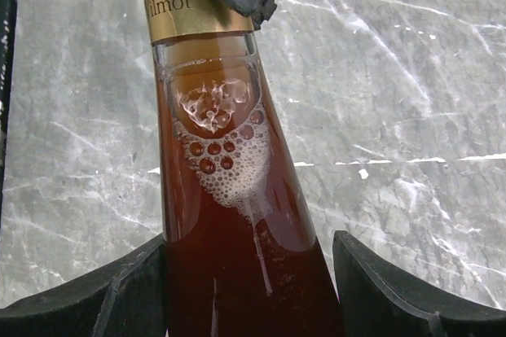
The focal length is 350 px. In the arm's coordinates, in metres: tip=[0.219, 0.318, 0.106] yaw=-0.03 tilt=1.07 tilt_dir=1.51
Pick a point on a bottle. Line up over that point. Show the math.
Bottle: at (253, 308)
Going straight down, the gripper lands at: (256, 238)
Offset right in the image ≈ -0.001 m
Offset up in the image ≈ -0.023 m
Image right, in the arm's axes = (cos(yaw), sin(yaw)) = (cos(-0.03), sin(-0.03)) = (1.000, -0.030)
Image up, in the arm's axes = (-sin(yaw), cos(yaw)) = (0.030, 1.000)
Move = offset right × image right + offset up × image up = -0.001 × (1.000, -0.030) + (-0.023) × (0.030, 1.000) = (-0.002, -0.023) m
Target = tip + move = (0.219, 0.318) + (-0.002, -0.023) = (0.217, 0.295) m
Length of the move = √((-0.002)² + (-0.023)²) = 0.023 m
Lined up already (within 0.02 m)? 0.023 ≥ 0.02, so no
